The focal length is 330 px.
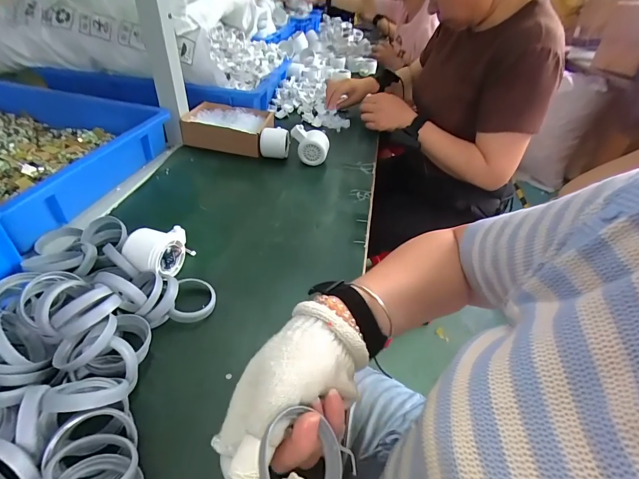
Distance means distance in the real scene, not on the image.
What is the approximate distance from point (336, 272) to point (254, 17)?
925 mm

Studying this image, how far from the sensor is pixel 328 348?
0.246 metres

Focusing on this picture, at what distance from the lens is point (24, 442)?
24.3 cm

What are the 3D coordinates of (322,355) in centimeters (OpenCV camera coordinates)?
(0.2, 8.5, 24.0)

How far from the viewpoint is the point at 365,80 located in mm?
937

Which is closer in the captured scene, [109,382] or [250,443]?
[250,443]

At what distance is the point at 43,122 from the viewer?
75.9 centimetres

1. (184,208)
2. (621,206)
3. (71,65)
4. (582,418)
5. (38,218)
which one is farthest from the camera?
(71,65)

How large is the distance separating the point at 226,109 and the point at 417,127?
0.453m

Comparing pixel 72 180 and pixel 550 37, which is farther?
pixel 550 37

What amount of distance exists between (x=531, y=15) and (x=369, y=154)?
1.416 ft

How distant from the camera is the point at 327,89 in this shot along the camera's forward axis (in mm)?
952

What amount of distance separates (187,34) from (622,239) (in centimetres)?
84.8

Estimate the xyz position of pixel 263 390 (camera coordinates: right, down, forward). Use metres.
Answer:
(-0.038, 0.103, 0.222)

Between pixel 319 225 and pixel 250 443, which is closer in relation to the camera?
pixel 250 443

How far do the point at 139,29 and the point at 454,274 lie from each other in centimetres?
85.9

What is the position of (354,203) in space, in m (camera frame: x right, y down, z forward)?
(0.063, -0.065, 0.593)

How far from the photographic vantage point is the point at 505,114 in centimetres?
68.6

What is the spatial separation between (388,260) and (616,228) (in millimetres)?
195

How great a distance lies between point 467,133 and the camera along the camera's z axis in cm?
76.9

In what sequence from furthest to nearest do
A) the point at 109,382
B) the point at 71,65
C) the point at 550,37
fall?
the point at 71,65 → the point at 550,37 → the point at 109,382

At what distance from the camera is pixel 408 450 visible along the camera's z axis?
0.297 metres

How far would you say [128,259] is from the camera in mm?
396
